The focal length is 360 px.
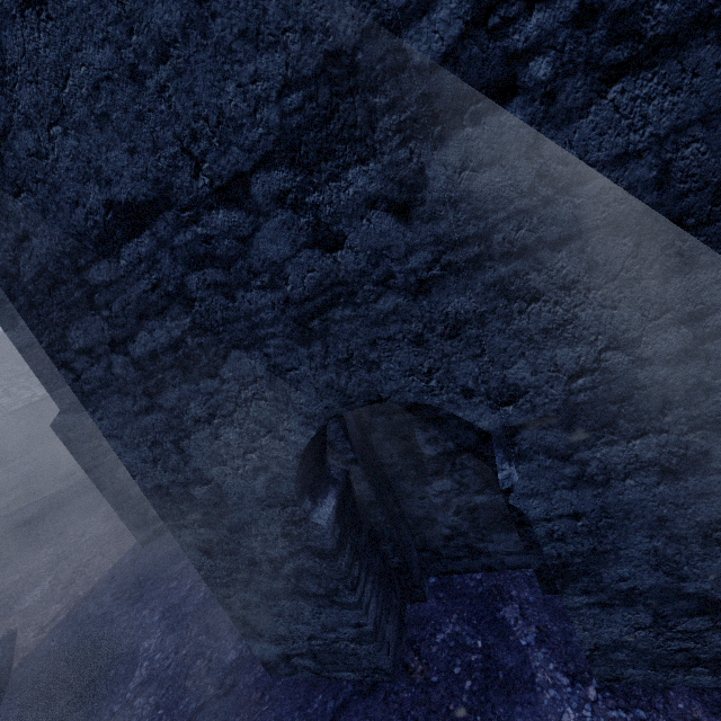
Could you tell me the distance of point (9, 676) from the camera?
406cm

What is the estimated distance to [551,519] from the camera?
66.9 inches

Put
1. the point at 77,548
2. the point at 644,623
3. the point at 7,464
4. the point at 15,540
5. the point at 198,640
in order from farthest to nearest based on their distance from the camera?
the point at 7,464
the point at 15,540
the point at 77,548
the point at 198,640
the point at 644,623

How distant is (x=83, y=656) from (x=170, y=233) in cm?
438

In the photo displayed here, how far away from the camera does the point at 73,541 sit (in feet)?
22.7

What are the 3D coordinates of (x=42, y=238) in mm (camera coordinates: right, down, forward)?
(-1615, -620, 1829)

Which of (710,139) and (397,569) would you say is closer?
(710,139)

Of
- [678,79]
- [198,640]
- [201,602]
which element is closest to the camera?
[678,79]

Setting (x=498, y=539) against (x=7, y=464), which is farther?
(x=7, y=464)

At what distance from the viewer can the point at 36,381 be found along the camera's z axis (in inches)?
1041

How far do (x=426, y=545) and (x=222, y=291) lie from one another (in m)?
2.52

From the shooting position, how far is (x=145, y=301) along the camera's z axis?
181cm

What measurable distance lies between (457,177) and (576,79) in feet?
1.39

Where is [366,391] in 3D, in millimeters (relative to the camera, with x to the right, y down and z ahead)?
(29, 145, 1692)

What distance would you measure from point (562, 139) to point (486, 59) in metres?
0.35

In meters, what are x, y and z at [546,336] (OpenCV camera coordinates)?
(0.73, -0.09, 1.41)

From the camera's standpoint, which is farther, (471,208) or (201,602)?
(201,602)

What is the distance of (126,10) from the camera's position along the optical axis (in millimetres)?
1356

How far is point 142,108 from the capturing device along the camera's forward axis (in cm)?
147

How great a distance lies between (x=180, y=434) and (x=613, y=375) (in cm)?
217

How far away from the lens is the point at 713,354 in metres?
1.29

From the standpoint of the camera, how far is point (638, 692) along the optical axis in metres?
1.91

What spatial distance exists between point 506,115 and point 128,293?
6.00 ft
